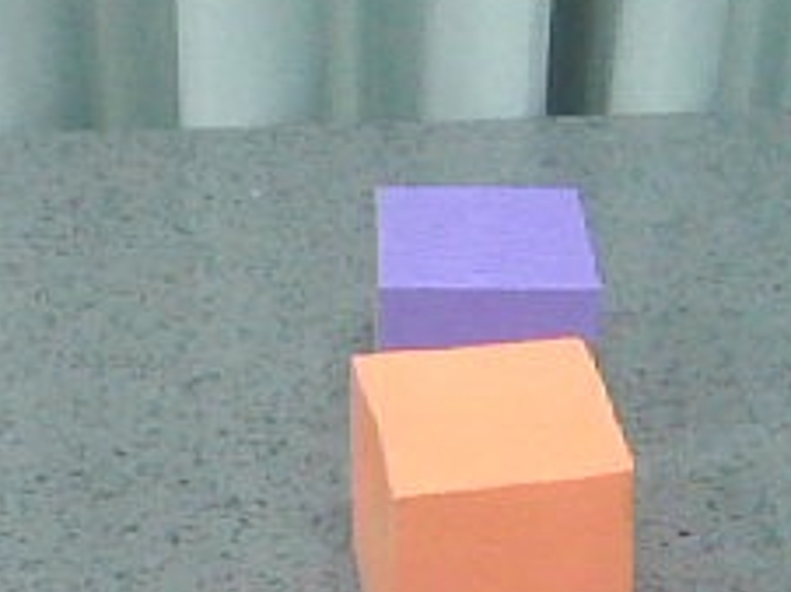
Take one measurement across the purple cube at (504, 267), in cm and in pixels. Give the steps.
Actual span: about 5.9 cm
Edges: (379, 267), (596, 267)
Span in the image = 596 - 379 = 217 px
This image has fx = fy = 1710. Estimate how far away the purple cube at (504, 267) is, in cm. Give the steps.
Depth = focal length * actual span / span in the image = 1710 * 5.9 / 217 = 46.5 cm
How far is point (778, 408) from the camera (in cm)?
52.3
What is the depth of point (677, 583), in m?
0.45
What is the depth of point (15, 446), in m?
0.50
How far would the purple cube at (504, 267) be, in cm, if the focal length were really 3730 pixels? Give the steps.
Depth = focal length * actual span / span in the image = 3730 * 5.9 / 217 = 101.4 cm
